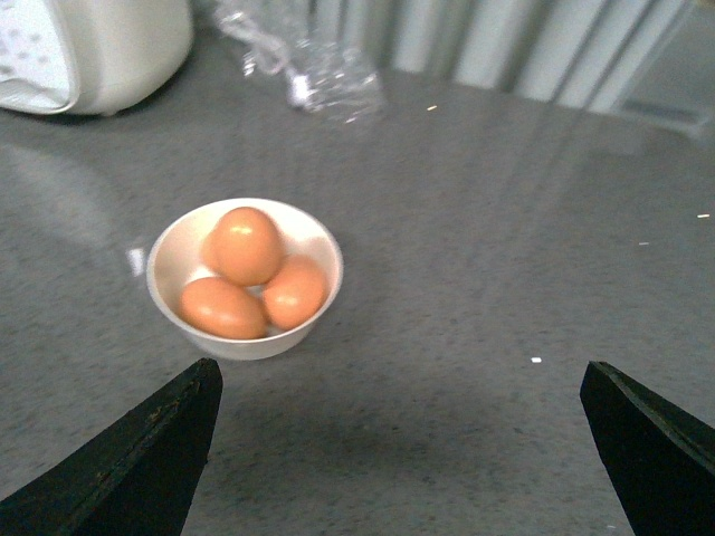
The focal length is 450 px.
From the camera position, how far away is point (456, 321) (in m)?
0.341

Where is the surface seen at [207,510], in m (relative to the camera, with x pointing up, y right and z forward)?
(-0.126, -0.080, 0.235)

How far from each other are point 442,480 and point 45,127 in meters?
0.451

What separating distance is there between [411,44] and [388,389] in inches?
19.16

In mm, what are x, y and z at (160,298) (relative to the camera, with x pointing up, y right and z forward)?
(-15, -115, 259)

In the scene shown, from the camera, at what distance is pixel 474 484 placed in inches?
10.40

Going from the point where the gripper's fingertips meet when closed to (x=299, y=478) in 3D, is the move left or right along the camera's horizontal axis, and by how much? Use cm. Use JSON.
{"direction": "left", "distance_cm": 4.1}

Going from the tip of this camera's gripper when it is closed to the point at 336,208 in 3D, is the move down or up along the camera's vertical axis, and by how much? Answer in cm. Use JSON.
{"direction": "up", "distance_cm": 8.1}

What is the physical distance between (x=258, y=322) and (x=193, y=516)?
109 millimetres

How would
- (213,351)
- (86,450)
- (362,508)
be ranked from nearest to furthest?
1. (86,450)
2. (362,508)
3. (213,351)

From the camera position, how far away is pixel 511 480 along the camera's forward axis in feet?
0.881

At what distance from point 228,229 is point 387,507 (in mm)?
188

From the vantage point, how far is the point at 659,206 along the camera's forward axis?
1.610 feet

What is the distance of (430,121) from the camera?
52.8 cm

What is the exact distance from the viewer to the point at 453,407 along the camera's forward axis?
29.4 centimetres

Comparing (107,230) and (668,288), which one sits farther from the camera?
(668,288)

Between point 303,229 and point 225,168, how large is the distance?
13.8cm

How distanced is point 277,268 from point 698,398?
12.82 inches

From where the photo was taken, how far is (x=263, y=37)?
1.750 feet

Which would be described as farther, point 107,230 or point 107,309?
point 107,230

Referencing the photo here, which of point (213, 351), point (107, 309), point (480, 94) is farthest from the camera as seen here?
point (480, 94)

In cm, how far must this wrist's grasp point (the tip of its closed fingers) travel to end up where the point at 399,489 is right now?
18.7

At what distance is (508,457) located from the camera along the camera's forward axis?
10.94 inches

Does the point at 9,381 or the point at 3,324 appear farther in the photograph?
the point at 3,324

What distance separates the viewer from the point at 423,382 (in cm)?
30.2

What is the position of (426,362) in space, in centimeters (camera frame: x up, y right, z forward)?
(-6.2, 4.8, 31.3)

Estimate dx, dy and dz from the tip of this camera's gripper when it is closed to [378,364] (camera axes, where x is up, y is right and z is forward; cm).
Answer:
(-4.0, 0.6, 20.5)
